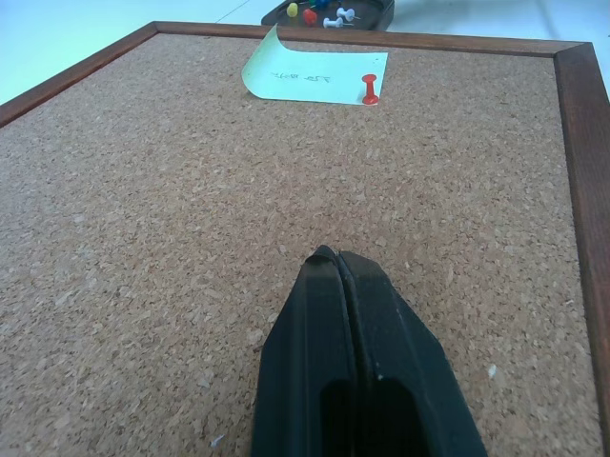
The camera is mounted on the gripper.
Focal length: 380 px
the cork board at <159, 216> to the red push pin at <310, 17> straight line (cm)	20.4
